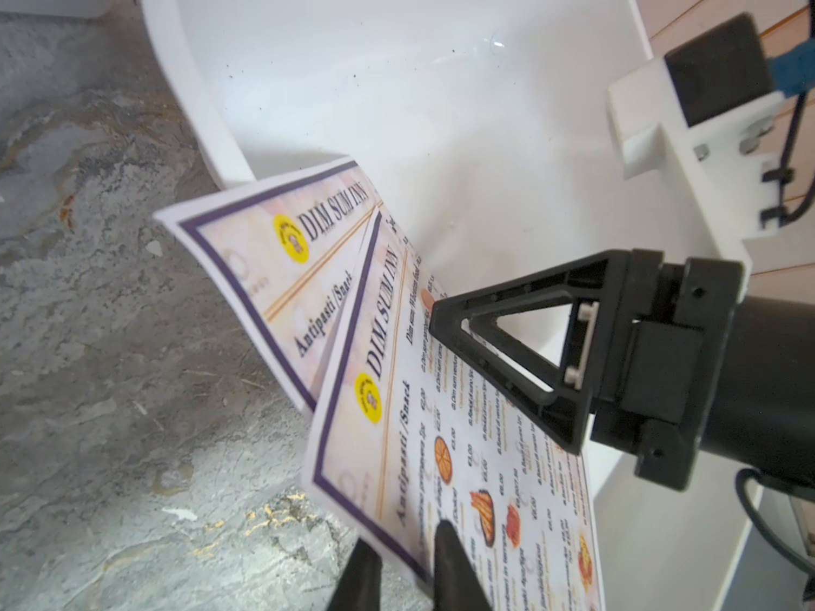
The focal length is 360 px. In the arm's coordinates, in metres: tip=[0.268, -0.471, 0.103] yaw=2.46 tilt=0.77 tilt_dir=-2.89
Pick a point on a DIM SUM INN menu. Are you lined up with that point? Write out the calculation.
DIM SUM INN menu: pixel (425, 449)
Spot straight below the gripper: (408, 537)
Offset right in the image ≈ 0.011 m
Offset up in the image ≈ 0.018 m
Image right, in the arm's axes = (cos(yaw), sin(yaw)) = (cos(2.46), sin(2.46)) = (-0.777, 0.630)
Image up, in the arm's axes = (-sin(yaw), cos(yaw)) = (-0.630, -0.777)
Move = offset right * image right + offset up * image up = 0.011 * (-0.777, 0.630) + 0.018 * (-0.630, -0.777) = (-0.020, -0.007) m
Goal = tip + move = (0.268, -0.471) + (-0.020, -0.007) = (0.248, -0.478) m
Distance to move = sqrt((-0.020)^2 + (-0.007)^2) = 0.021 m
Lined up (within 0.02 m)? 0.021 >= 0.02, so no
